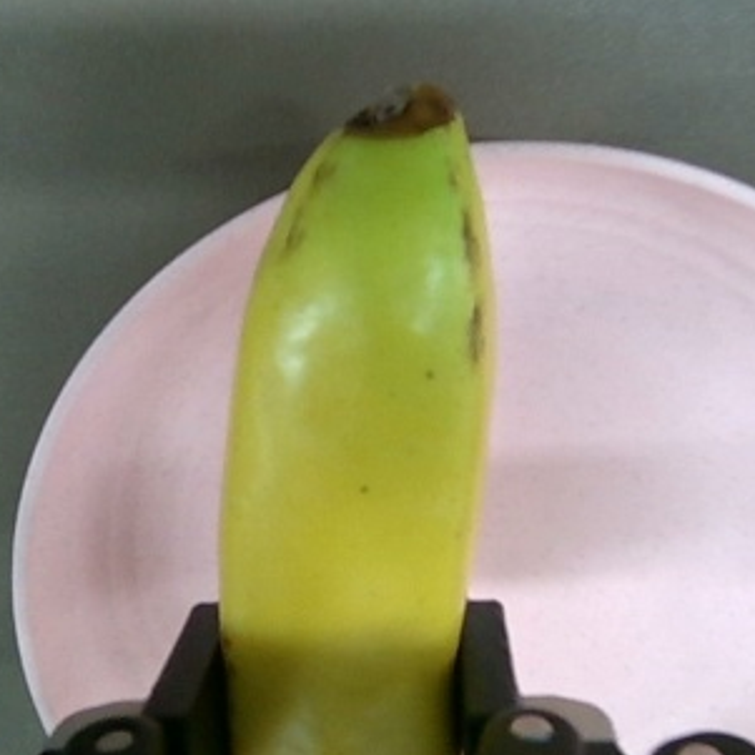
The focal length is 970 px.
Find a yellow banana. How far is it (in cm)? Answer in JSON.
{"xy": [357, 452], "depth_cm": 12.6}
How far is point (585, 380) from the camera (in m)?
0.193
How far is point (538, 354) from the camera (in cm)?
19.2
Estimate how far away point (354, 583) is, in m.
0.129
